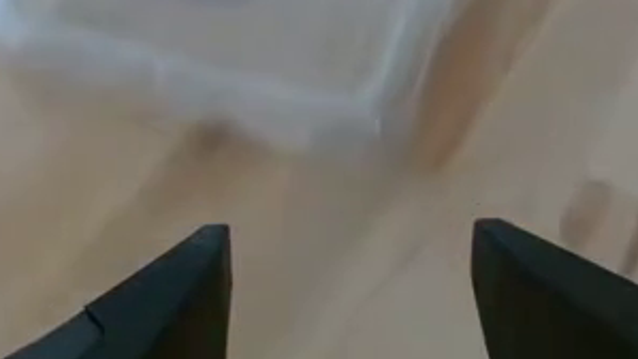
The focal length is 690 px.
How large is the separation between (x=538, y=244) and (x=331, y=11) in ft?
0.740

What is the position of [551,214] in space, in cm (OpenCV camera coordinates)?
(8.1, 1.2, 24.9)

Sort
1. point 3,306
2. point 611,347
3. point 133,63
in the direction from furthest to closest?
point 133,63 → point 3,306 → point 611,347

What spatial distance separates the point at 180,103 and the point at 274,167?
4.9 cm

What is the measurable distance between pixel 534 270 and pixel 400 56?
0.692 feet

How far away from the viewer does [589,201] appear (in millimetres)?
252

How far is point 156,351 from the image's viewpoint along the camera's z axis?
2.57 inches

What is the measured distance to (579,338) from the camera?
75 millimetres

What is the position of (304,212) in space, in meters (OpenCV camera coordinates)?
(-0.006, 0.011, 0.246)

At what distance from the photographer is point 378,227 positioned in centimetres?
24.4

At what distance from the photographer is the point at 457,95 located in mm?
278

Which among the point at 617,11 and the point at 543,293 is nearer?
the point at 543,293

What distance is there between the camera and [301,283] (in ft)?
0.760

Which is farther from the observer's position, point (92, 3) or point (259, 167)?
point (92, 3)

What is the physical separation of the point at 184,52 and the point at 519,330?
226 mm

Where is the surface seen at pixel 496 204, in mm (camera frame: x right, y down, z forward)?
(62, 8, 250)

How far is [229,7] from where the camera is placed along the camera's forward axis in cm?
30.2

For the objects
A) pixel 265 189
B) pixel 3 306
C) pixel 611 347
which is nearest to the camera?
pixel 611 347

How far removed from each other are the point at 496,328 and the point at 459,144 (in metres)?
0.175

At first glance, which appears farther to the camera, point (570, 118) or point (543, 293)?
point (570, 118)

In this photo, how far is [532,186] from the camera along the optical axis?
25.5 centimetres

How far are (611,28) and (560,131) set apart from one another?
0.214 ft

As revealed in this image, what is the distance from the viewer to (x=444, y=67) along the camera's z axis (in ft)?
0.938
